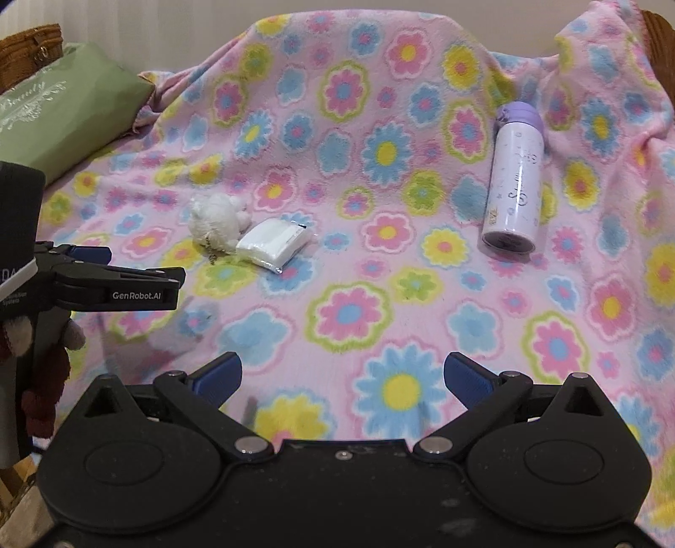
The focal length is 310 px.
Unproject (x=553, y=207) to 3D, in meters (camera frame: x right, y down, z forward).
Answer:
(0.253, -0.087, 0.319)

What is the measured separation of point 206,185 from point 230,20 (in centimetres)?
29.7

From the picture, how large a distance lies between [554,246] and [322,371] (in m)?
0.290

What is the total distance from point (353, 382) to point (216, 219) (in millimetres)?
211

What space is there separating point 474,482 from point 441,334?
0.669 feet

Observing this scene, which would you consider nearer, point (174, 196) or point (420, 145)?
point (420, 145)

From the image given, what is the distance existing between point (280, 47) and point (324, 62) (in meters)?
0.071

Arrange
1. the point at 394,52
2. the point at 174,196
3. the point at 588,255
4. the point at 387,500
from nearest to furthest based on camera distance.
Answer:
1. the point at 387,500
2. the point at 588,255
3. the point at 394,52
4. the point at 174,196

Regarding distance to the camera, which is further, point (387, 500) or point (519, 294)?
point (519, 294)

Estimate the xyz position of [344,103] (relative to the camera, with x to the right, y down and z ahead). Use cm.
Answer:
(-0.3, -22.3, 36.1)

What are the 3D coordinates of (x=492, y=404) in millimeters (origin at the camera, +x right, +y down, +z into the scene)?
(38, 33, 71)

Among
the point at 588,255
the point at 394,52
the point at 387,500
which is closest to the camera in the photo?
the point at 387,500

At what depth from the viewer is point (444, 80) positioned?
315 millimetres

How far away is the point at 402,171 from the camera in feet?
1.200

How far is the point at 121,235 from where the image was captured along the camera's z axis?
0.336 metres

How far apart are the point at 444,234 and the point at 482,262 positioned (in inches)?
2.32

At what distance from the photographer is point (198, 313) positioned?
0.254 meters

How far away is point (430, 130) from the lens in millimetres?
340

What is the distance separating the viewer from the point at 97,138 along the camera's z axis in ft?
1.222

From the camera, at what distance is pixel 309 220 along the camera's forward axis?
0.374 m

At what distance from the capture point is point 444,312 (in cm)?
26.0

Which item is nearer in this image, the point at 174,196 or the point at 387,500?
the point at 387,500

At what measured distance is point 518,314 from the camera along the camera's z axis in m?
0.253
